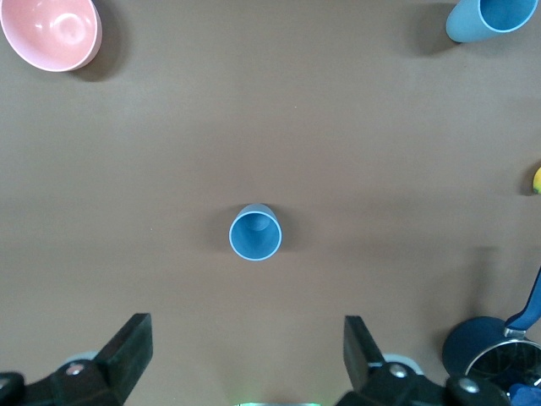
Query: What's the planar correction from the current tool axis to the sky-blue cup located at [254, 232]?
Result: 0.017 metres left and 0.039 metres down
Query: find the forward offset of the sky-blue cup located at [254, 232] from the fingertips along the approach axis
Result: 0.423 metres
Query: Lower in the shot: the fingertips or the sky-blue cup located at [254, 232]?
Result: the fingertips
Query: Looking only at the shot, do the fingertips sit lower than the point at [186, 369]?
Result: no
